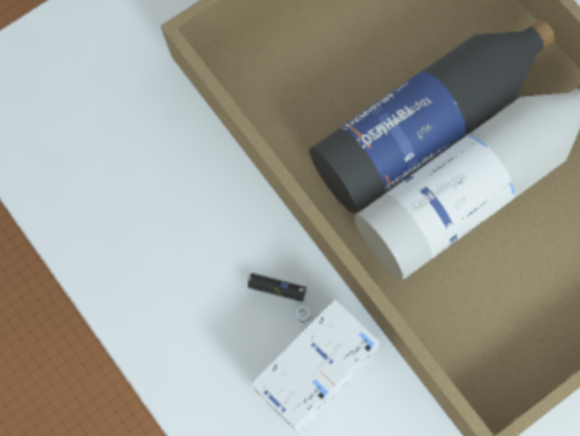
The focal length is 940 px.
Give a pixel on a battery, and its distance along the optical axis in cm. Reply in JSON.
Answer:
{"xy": [276, 287], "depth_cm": 105.5}

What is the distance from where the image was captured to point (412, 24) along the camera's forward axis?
1164 mm

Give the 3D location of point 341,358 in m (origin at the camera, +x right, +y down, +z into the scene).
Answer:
(0.054, 0.146, 0.972)

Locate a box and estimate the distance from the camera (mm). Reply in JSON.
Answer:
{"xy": [316, 366], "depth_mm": 970}

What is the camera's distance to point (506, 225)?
1080mm

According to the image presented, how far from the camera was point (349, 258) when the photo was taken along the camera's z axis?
1002mm

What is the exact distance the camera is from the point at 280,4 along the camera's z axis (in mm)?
1180

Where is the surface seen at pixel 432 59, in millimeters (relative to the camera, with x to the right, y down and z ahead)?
(174, -192, 1149)

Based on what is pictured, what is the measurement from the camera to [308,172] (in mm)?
1111

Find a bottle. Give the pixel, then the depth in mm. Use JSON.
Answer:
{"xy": [426, 113], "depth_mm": 1034}

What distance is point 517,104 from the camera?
1049 mm

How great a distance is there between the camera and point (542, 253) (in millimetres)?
1068

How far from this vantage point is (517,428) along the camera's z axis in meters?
0.939
